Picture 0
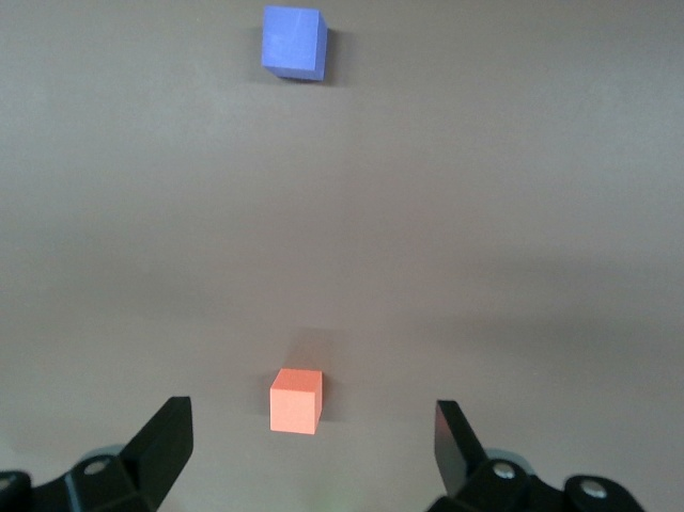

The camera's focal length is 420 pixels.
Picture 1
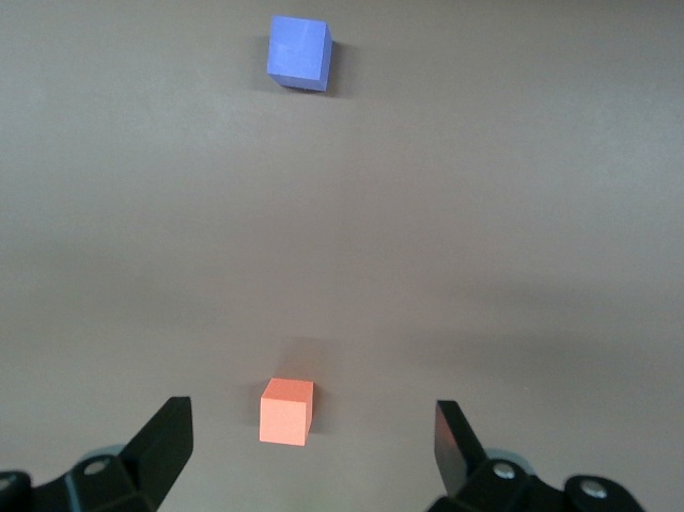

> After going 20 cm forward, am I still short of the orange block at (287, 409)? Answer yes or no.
Yes.
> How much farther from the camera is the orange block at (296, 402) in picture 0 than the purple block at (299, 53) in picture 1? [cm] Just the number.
9.9
